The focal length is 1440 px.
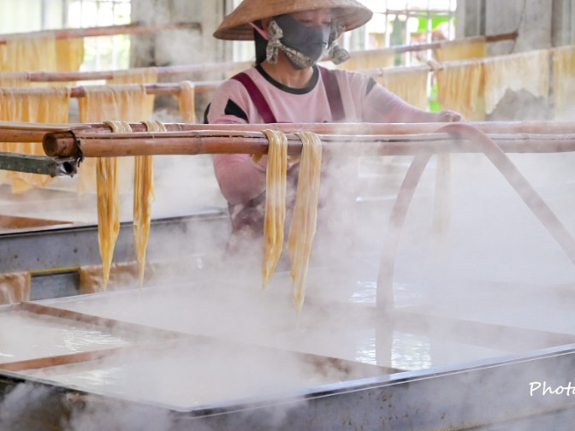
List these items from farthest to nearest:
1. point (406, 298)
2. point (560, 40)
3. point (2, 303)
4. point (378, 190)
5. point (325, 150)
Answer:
1. point (560, 40)
2. point (378, 190)
3. point (2, 303)
4. point (406, 298)
5. point (325, 150)

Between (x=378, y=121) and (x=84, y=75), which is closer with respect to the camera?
(x=378, y=121)

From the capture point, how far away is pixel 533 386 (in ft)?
10.4

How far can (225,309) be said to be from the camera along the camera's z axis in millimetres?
3879

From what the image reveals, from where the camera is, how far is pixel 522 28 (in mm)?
8677

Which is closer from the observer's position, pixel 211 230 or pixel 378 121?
pixel 378 121

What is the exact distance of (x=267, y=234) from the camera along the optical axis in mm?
3119

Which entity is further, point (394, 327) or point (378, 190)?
point (378, 190)

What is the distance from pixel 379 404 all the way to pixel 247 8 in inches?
60.8

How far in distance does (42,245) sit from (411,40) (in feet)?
15.8

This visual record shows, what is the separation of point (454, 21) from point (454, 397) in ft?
20.5

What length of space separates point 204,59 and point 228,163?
630cm

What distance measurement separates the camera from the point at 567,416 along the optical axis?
3275mm

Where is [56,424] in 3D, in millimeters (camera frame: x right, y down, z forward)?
(-454, 411, 2838)

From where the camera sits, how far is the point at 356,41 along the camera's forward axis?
9.42m

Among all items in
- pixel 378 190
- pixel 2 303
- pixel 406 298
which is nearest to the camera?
pixel 406 298

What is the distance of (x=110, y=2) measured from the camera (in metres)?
10.6

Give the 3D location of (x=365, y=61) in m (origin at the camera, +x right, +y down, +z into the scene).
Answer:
(0.42, -0.82, 7.69)

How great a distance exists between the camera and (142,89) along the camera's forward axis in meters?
5.80

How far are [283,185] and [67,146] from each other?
1.87 feet

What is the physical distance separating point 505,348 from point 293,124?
790 millimetres

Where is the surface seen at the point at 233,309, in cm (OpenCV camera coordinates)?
(-15, 25, 388)

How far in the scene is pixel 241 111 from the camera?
3.95 meters
